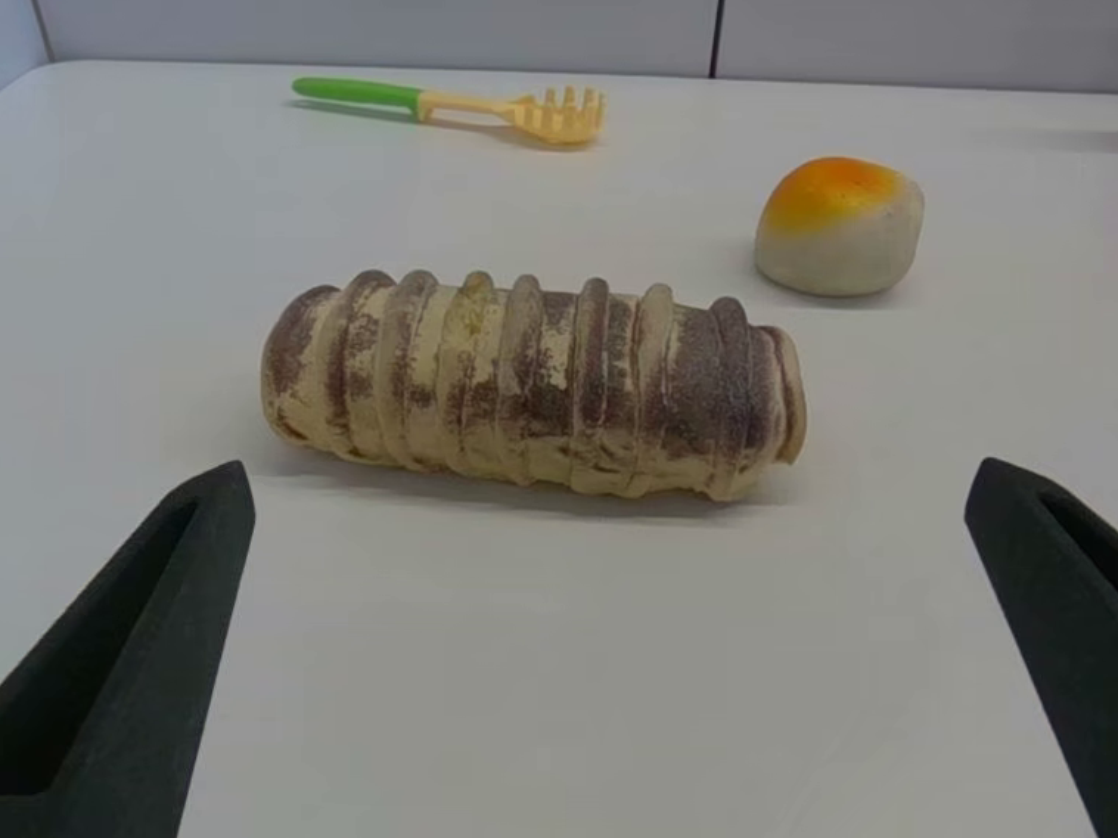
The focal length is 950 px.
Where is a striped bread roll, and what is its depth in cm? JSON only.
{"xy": [533, 384], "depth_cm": 26.7}
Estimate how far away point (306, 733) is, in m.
0.230
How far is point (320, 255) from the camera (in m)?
0.412
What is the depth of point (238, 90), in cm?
58.1
